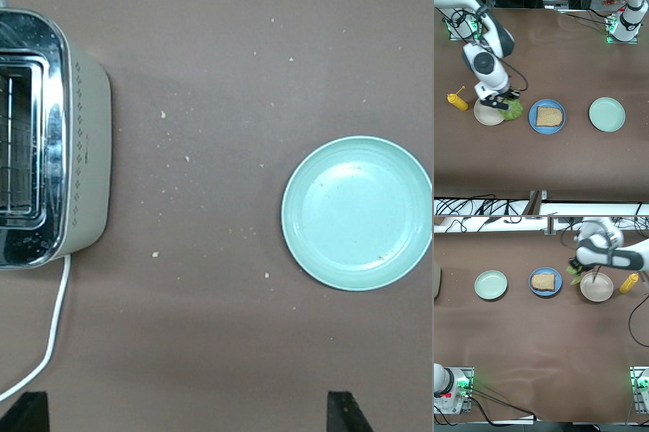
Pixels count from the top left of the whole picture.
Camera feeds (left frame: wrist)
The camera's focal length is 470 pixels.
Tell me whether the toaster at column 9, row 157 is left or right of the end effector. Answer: The toaster at column 9, row 157? left.
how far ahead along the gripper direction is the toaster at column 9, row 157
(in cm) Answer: Something like 31.8 cm.
